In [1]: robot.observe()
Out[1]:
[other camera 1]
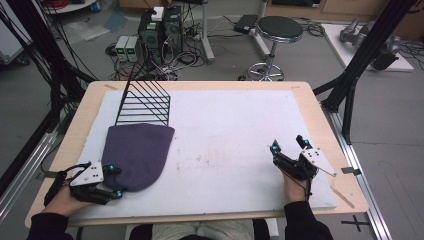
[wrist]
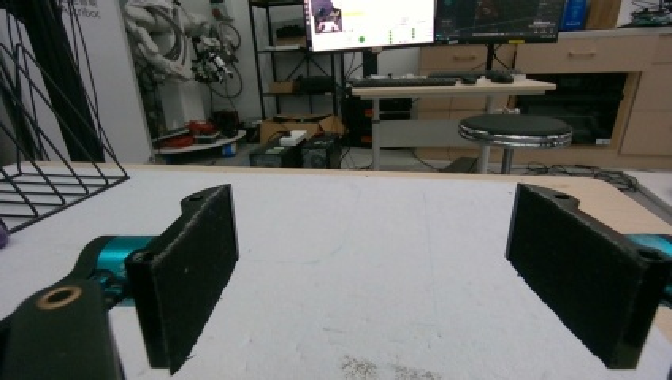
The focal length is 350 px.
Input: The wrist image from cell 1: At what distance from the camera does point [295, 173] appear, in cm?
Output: 47 centimetres.
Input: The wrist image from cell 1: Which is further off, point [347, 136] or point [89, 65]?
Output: Point [347, 136].
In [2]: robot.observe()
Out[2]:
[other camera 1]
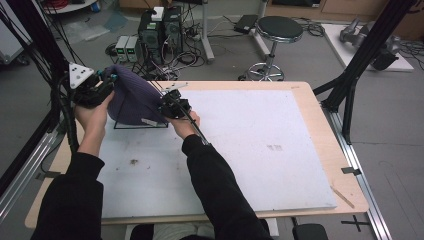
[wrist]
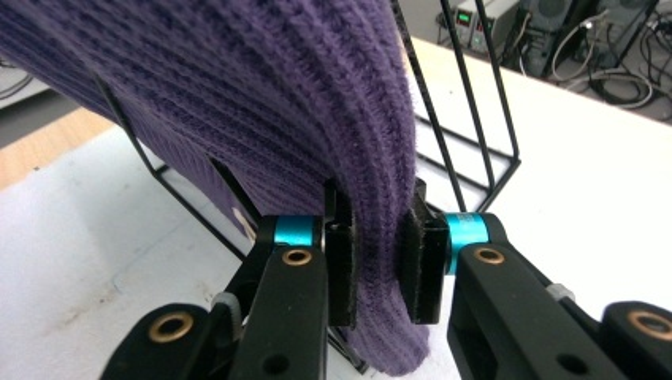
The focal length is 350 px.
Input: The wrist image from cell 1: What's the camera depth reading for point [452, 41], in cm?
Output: 169 centimetres.
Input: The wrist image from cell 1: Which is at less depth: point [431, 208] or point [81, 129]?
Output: Point [431, 208].
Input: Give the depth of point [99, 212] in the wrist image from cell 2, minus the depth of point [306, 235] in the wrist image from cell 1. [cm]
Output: -8 centimetres.
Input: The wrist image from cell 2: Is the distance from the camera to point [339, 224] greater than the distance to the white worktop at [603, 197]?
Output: Nope.
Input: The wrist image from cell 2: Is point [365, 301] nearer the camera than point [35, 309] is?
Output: Yep.
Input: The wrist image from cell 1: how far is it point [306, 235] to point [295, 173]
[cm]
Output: 17 centimetres.
